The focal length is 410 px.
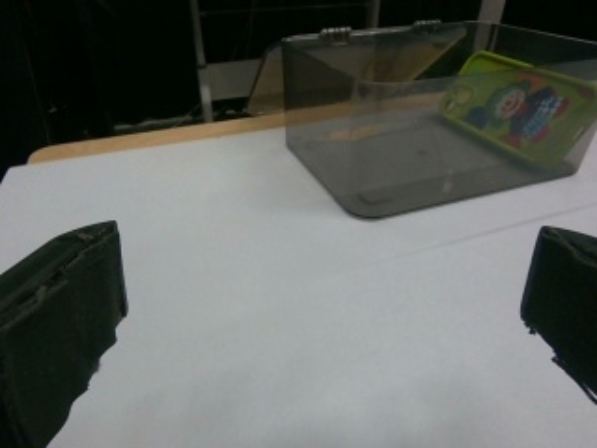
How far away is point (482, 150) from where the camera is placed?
0.974 feet

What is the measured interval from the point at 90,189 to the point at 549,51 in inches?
16.45

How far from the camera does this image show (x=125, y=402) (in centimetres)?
17.9

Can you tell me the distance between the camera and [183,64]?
5.292ft

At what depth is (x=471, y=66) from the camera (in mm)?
442

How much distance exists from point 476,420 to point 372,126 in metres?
0.170

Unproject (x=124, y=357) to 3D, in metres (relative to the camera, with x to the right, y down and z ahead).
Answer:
(-0.087, 0.067, 0.199)

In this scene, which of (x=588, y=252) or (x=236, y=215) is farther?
(x=236, y=215)

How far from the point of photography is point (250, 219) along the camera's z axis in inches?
11.80

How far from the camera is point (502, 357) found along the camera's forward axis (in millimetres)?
200

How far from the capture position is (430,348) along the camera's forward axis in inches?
8.05

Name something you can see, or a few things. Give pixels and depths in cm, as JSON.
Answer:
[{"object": "green card", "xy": [525, 105], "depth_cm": 28.8}]

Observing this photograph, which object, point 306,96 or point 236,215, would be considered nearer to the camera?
point 236,215

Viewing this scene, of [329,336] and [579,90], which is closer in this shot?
[329,336]

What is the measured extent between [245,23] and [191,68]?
0.289 metres

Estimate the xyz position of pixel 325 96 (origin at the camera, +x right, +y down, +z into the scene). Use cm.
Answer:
(1.9, -9.3, 29.5)

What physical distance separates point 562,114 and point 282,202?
0.720ft

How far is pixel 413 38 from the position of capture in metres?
0.415
